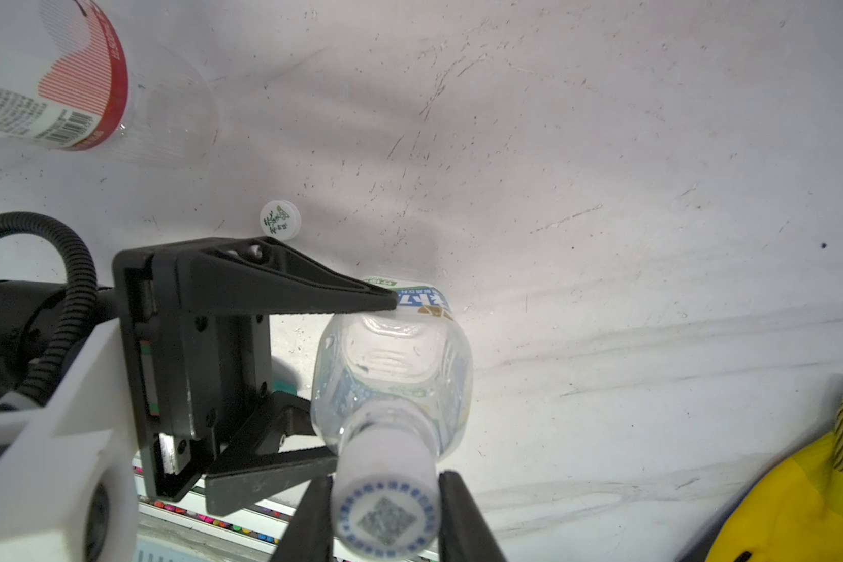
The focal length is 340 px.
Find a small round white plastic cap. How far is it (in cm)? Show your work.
Pixel: (386, 484)
Opposite edges: (333, 485), (439, 500)
Apparent size = sqrt((439 - 333)^2 + (500 - 485)^2) = 107 px
Actual size: about 2.6 cm
Distance from the camera = focal length * actual size / apparent size = 340 * 2.6 / 107 = 8.3 cm
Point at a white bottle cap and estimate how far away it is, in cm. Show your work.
Pixel: (278, 214)
Opposite edges: (260, 220), (301, 220)
Apparent size = 301 - 260 = 41 px
Actual size: about 3.3 cm
Distance from the camera = focal length * actual size / apparent size = 340 * 3.3 / 41 = 27.4 cm
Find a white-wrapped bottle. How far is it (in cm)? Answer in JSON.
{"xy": [41, 72], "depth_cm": 13.7}
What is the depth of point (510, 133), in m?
0.254
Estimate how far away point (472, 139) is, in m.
0.257
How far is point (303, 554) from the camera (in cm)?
6.7
